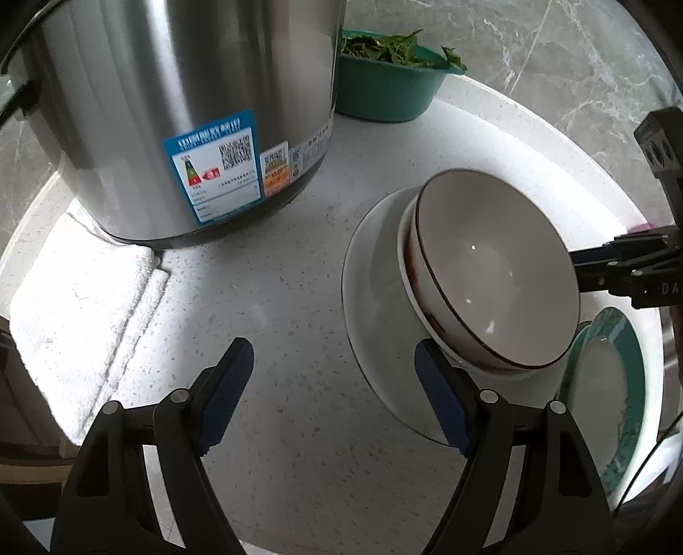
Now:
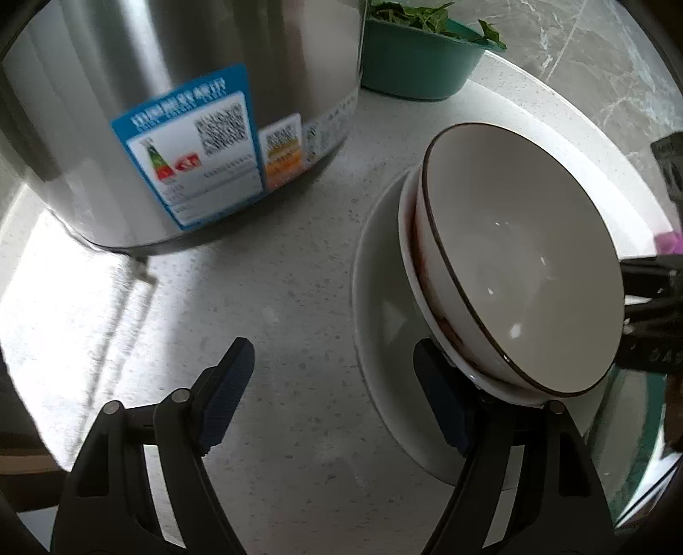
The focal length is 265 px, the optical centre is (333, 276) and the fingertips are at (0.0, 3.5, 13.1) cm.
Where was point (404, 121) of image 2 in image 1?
[375, 142]
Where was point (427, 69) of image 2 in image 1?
[394, 97]
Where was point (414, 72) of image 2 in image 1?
[384, 99]
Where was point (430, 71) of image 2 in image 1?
[398, 97]
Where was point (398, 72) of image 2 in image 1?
[369, 100]
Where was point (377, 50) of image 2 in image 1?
[349, 82]
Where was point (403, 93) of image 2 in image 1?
[374, 117]
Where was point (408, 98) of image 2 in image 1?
[378, 121]
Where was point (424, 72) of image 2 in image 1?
[392, 98]
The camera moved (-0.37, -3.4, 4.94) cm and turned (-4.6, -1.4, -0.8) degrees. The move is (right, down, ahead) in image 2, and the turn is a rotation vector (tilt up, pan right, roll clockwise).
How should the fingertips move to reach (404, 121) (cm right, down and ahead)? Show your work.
Same point in image 1: (375, 142)
Lens distortion: too large to triangulate
Estimated depth ≈ 15.7 cm
Right of the camera ≈ 4.9 cm
Down from the camera ≈ -10.8 cm
From the fingertips = (right, down, depth) − fingertips = (4.9, -10.8, 15.7) − (0.0, 3.5, 13.1) = (4.9, -14.3, 2.6) cm
Would the fingertips close on that exact spot? no
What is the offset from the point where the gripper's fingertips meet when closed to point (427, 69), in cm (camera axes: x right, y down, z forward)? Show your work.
Same point in image 1: (394, 97)
Lens distortion: too large to triangulate
Estimated depth ≈ 13.7 cm
Right of the camera ≈ 6.7 cm
Down from the camera ≈ -14.7 cm
From the fingertips = (right, down, depth) − fingertips = (6.7, -14.7, 13.7) − (0.0, 3.5, 13.1) = (6.7, -18.2, 0.6) cm
Would the fingertips close on that exact spot? no
